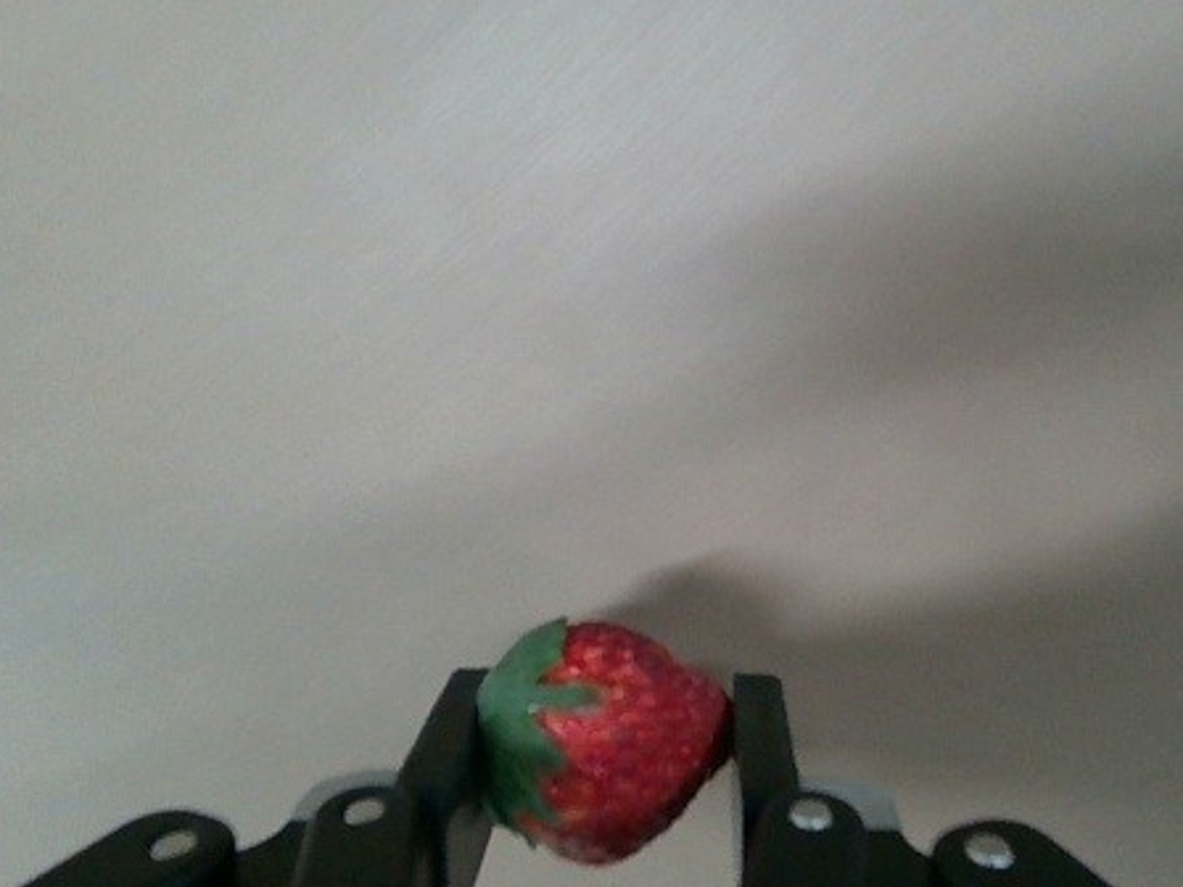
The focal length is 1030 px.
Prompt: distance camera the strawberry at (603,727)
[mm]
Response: Depth: 126mm.

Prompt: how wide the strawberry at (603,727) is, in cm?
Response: It measures about 3.1cm.

